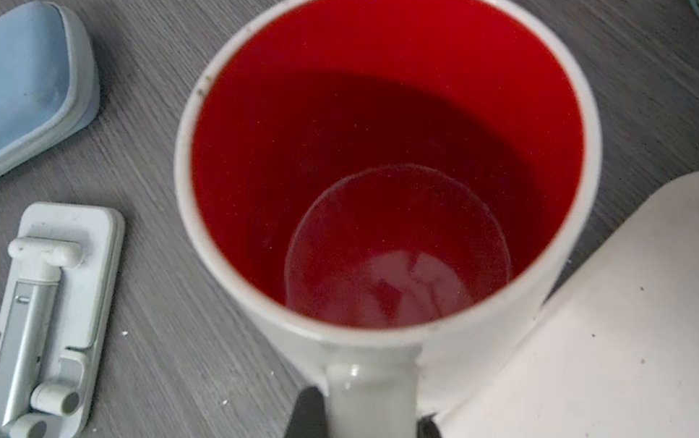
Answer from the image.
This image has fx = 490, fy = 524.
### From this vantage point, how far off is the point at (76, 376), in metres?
0.264 m

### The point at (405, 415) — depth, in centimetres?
8.3 cm

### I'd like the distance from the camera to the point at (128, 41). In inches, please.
11.9 in

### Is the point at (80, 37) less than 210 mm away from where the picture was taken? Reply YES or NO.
NO

